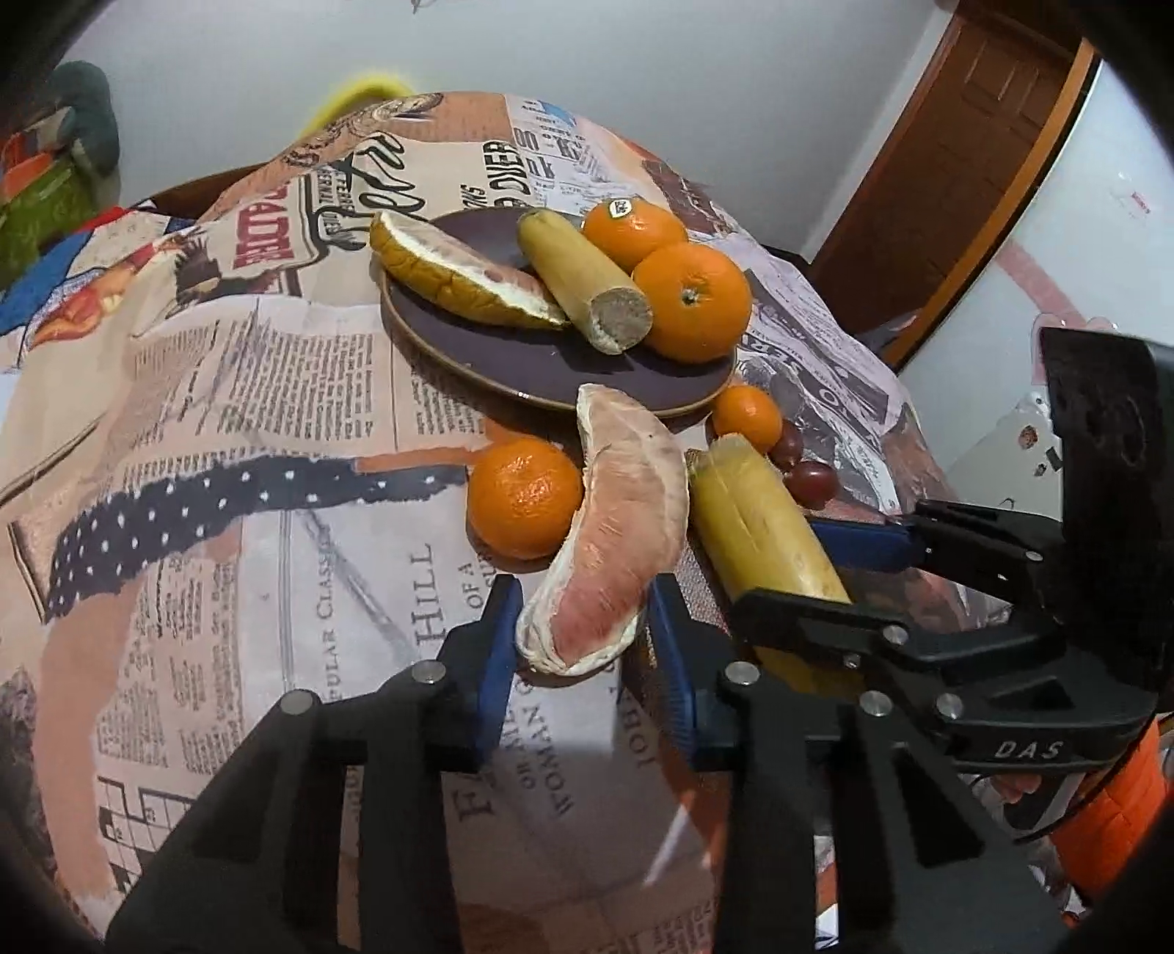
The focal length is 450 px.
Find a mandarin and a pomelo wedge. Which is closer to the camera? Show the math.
Mandarin: pixel (524, 506), depth: about 12.5 cm
Pomelo wedge: pixel (455, 271), depth: about 18.1 cm
Comparison: 12.5 < 18.1
Closer: mandarin
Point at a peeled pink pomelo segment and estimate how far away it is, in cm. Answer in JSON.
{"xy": [624, 506], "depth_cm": 13.2}
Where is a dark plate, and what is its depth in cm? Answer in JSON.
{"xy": [469, 367], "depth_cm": 16.9}
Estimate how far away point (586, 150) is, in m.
0.48
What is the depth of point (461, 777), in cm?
9.2
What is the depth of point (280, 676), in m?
0.09
